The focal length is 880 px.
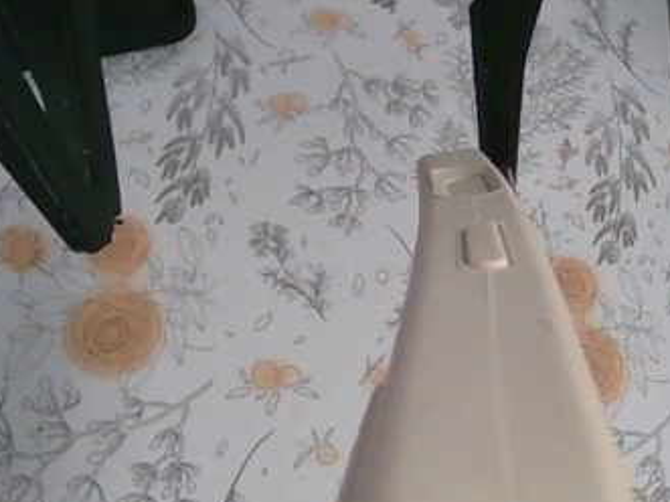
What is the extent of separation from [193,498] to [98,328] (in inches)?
3.27

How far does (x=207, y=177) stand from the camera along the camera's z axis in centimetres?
41.6

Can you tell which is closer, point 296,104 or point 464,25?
point 296,104

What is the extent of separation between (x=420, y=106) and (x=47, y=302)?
19.6 cm

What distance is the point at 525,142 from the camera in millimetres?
436

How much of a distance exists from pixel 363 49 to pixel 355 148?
0.197 feet

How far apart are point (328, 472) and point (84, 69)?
0.21 meters

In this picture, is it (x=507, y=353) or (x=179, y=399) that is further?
(x=179, y=399)

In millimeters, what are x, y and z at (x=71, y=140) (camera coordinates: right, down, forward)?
(-55, -23, 198)

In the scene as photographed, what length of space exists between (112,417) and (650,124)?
299 millimetres

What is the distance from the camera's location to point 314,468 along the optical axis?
0.36 metres

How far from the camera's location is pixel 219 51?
450 mm

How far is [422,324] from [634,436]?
33.5 cm

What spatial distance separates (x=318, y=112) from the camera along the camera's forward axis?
0.44 m

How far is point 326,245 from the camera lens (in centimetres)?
40.4

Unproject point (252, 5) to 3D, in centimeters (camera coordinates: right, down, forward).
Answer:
(-4.0, -12.4, 46.5)

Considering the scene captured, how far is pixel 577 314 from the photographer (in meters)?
0.39

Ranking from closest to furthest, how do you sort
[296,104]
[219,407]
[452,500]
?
[452,500]
[219,407]
[296,104]

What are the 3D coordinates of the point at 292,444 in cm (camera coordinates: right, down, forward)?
(-1.7, 7.9, 36.1)

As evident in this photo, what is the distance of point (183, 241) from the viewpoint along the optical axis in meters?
0.40

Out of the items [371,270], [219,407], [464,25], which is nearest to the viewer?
[219,407]

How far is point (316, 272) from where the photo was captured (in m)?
0.40

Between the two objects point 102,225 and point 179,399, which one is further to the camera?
point 179,399
